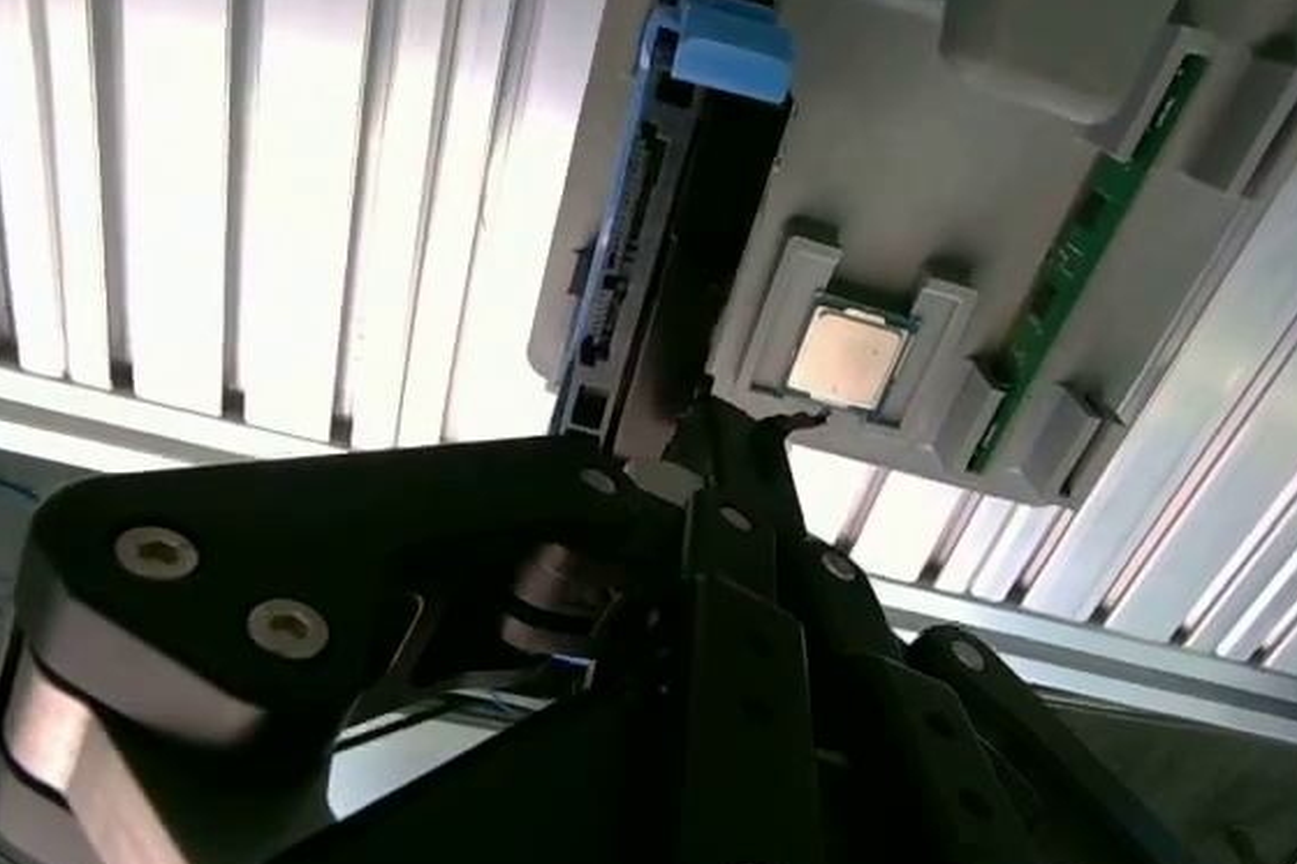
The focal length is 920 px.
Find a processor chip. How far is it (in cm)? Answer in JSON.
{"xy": [851, 353], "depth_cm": 30.1}
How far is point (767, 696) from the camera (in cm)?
8.5
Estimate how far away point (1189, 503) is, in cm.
35.3
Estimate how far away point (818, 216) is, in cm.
28.8
